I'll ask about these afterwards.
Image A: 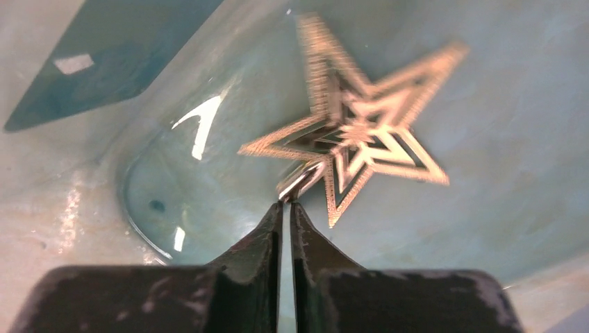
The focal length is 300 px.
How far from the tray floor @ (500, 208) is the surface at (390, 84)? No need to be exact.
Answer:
9 cm
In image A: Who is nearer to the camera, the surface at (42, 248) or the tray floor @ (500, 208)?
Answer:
the tray floor @ (500, 208)
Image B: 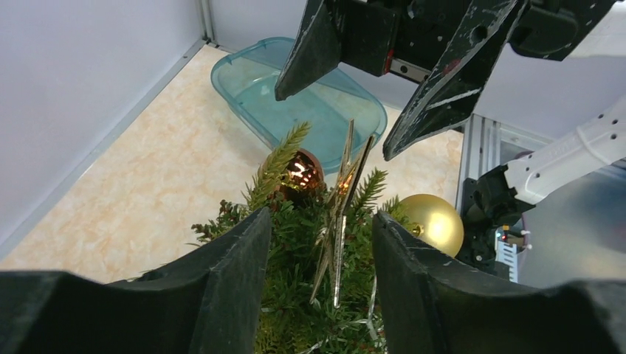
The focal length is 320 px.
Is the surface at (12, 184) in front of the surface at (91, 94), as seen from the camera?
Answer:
yep
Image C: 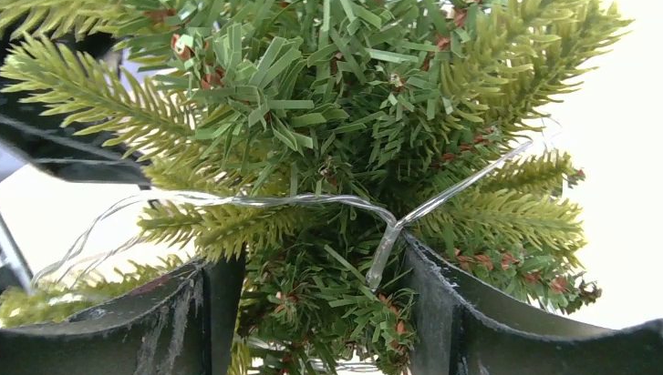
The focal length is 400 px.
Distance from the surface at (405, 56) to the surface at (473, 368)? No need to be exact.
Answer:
8 cm
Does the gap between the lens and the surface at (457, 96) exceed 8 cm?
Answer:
yep
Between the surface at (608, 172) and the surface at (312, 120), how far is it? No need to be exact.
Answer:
50 cm
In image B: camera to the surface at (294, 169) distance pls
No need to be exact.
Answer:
22 cm
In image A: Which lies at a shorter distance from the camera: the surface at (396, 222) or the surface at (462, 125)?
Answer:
the surface at (462, 125)
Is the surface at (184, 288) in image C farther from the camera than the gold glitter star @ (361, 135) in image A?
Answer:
nope
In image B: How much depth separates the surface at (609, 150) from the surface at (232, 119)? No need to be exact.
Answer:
30 cm
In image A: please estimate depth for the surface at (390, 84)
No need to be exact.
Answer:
12 cm
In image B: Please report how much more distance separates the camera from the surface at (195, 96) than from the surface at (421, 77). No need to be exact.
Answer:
50 cm
